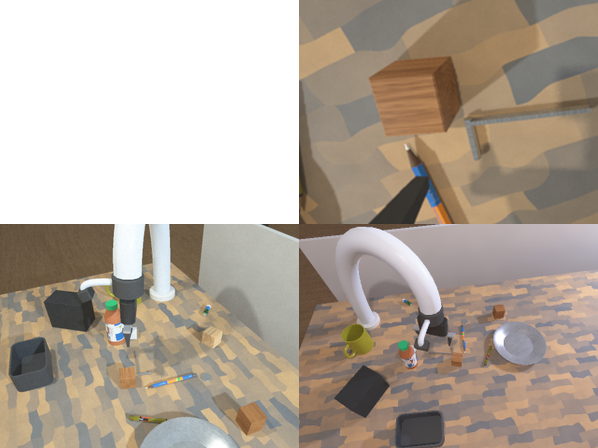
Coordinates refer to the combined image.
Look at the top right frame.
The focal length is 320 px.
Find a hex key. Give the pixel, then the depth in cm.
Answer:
(514, 118), 20.2 cm

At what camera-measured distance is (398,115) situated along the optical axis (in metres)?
0.187

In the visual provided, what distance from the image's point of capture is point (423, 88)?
0.176 metres

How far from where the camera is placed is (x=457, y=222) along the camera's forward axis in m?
0.256

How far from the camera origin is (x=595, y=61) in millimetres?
177

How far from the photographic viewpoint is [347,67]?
0.731 ft

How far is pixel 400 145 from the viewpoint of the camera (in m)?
0.238

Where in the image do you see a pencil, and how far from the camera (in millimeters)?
(442,217), 247 millimeters

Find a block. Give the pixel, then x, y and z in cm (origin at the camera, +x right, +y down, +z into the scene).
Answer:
(416, 96), at (-1.6, -0.8, 17.9)
